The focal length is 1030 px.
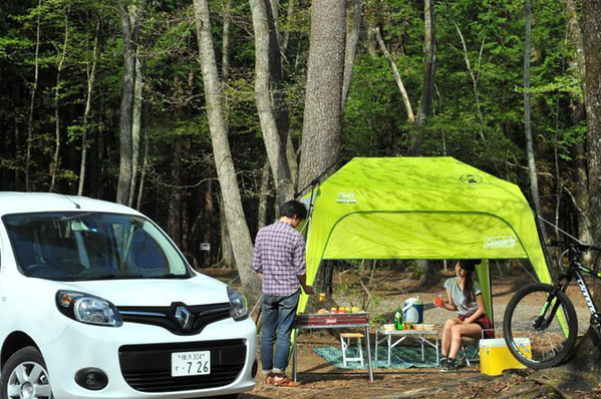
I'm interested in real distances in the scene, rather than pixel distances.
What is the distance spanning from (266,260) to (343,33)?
16.7 ft

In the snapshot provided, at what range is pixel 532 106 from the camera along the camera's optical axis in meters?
28.8

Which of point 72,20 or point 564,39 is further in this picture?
point 72,20

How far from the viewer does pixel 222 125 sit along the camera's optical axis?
16368mm

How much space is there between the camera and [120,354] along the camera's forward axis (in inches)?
287

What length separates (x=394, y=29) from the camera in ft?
93.9

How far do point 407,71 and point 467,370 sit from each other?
674 inches

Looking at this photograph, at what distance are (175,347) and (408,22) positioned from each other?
23537 mm

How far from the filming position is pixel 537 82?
25733 mm

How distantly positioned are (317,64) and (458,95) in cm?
1521

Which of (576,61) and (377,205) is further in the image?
(576,61)

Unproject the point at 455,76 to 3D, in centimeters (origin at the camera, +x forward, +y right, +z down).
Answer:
(2799, 419, -333)

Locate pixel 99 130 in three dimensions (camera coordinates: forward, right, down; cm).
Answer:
(3498, -683, -234)

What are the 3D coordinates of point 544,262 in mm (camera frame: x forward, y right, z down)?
(12182, 2861, 735)

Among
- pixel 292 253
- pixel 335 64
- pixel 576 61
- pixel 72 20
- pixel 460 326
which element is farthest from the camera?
pixel 72 20

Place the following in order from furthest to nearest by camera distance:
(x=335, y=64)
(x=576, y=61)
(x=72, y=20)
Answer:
(x=72, y=20), (x=576, y=61), (x=335, y=64)

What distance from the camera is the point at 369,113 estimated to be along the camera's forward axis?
1117 inches

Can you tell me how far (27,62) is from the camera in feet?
102

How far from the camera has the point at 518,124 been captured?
29755mm

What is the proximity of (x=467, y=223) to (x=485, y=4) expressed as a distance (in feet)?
54.9

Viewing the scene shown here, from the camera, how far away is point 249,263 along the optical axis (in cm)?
1553

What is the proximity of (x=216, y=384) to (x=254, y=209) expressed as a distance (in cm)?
3699

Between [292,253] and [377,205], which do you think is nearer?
[292,253]
